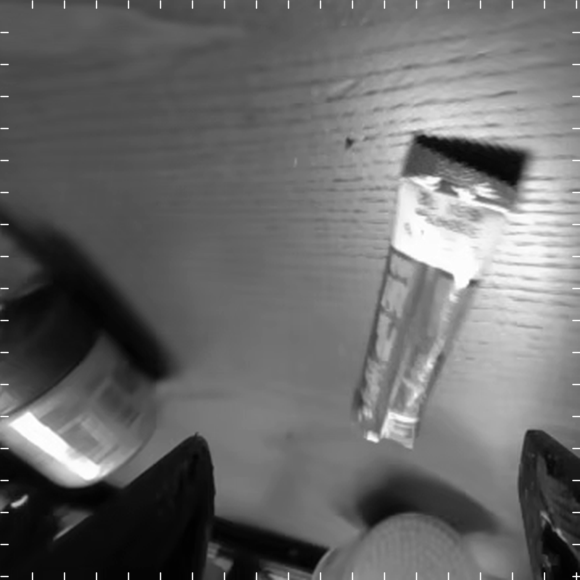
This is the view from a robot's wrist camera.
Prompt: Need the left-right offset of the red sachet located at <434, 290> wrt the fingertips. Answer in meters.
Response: Right: 0.024 metres

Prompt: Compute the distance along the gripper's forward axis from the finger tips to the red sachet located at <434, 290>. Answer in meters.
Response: 0.080 metres

